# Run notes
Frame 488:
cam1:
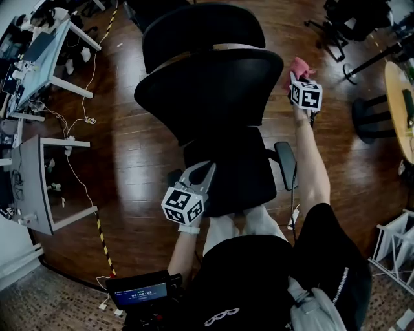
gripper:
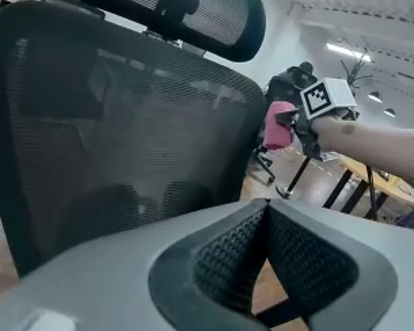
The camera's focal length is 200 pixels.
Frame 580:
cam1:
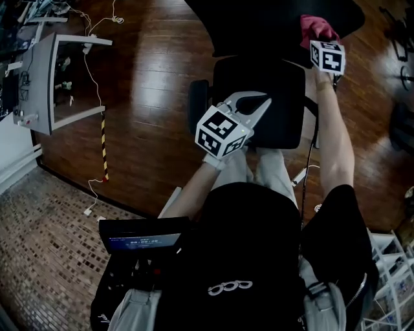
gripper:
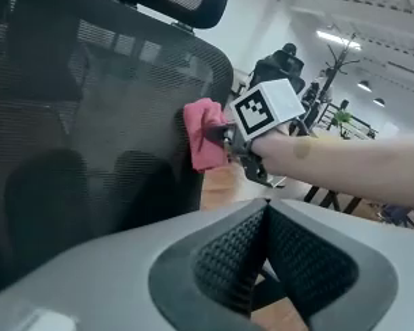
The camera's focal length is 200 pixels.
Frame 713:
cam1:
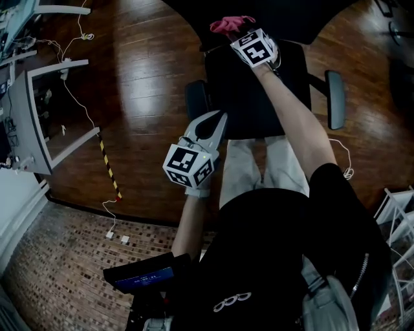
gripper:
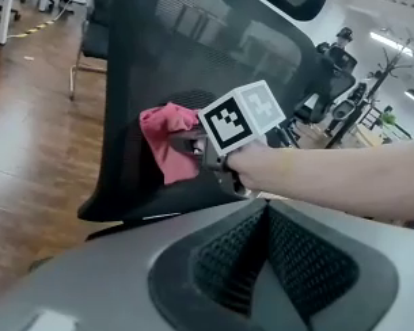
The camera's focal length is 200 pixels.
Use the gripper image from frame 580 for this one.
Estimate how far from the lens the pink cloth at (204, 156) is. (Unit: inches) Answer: 16.1 inches.
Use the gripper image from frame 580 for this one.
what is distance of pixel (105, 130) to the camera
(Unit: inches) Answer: 12.3 inches.
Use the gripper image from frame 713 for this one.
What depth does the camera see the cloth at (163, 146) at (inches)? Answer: 14.3 inches.
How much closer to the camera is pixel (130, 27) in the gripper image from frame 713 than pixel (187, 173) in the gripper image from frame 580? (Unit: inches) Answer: 6.7 inches.
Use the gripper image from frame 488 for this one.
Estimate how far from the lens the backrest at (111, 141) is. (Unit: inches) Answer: 11.8 inches.
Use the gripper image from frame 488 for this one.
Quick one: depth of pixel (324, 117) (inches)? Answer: 13.1 inches.
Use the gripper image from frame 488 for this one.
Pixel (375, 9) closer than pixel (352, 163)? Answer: No.
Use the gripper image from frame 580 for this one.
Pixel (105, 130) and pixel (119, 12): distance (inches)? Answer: 7.1 inches.
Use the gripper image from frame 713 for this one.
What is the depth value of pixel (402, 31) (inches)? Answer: 89.7 inches.
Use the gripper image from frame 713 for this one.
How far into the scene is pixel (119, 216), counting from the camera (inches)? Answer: 16.4 inches.
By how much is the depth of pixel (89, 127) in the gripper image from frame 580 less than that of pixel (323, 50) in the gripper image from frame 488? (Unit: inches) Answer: 138.9 inches.
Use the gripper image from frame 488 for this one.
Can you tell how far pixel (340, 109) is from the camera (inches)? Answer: 12.2 inches.
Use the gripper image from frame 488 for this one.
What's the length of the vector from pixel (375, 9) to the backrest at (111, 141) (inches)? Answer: 156.7 inches.
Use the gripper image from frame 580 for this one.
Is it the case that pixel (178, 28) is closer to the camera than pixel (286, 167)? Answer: No.
